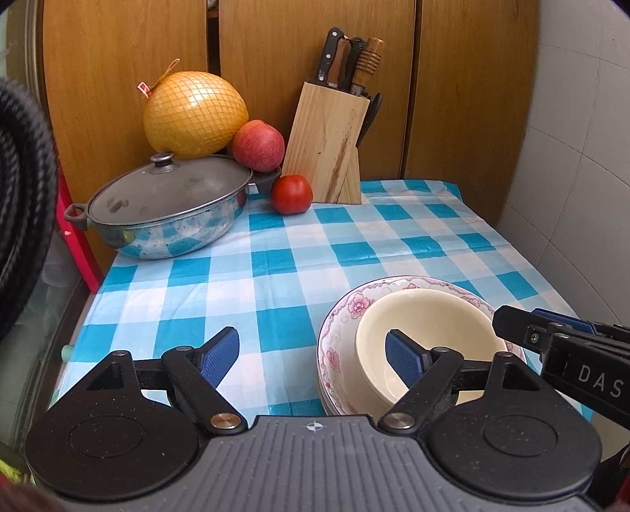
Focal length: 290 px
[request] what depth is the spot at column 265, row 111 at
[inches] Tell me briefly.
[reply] Looks like 19.2 inches.
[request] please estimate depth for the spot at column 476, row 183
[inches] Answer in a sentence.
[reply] I'd say 26.6 inches.
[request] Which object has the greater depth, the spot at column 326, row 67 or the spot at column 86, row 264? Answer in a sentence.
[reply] The spot at column 86, row 264 is deeper.
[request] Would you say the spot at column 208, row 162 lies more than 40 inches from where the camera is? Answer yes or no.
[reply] no
